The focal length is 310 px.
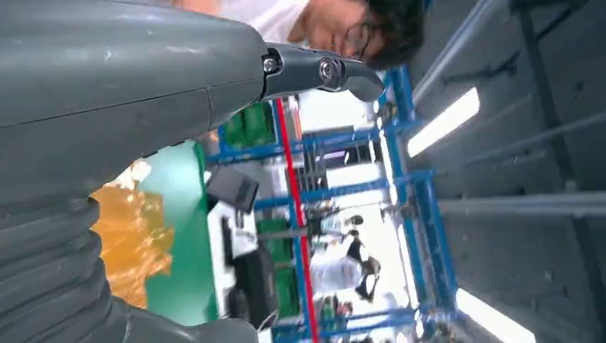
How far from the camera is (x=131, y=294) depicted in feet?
1.519
